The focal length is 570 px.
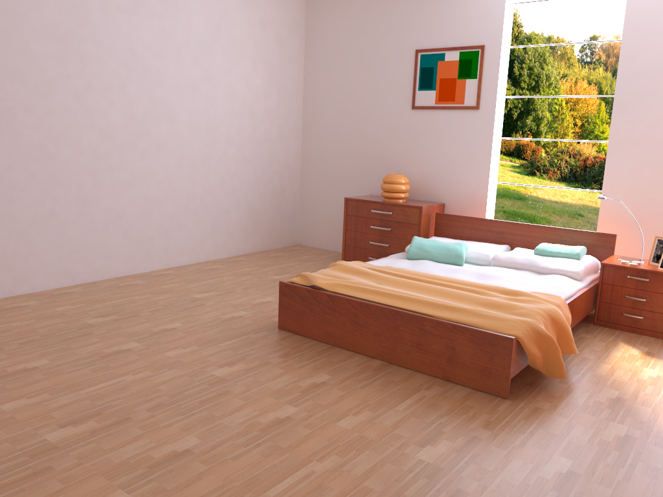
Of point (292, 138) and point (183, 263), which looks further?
point (292, 138)

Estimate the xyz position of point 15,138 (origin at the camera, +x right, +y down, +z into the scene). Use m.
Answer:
(-2.08, -0.72, 3.77)

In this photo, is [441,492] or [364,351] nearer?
[441,492]

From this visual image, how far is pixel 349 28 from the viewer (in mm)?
5509

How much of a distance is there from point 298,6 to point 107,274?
10.6 feet

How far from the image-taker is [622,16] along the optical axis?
5.94m

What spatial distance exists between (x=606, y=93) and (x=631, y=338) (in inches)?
139

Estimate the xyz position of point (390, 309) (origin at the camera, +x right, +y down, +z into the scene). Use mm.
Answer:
(306, 312, 2964)

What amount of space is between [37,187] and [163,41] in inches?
60.2

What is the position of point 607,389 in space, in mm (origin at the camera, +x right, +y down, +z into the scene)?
(1347, 687, 2800)

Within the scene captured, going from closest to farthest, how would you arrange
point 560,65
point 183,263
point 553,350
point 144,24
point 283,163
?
point 553,350 → point 144,24 → point 183,263 → point 283,163 → point 560,65

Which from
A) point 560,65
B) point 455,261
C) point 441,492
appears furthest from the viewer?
point 560,65

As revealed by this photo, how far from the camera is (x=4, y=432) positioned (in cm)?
217

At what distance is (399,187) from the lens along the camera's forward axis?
5.05 m

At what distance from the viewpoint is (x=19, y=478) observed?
189cm

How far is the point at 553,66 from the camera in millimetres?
6345

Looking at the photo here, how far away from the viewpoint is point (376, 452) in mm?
2141

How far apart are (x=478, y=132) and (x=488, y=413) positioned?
2.98 meters

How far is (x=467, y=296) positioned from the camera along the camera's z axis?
310cm

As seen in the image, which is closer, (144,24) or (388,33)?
(144,24)

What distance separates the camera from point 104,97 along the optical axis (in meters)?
4.22

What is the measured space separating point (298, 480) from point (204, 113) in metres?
3.74

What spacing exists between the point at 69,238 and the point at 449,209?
10.2 feet
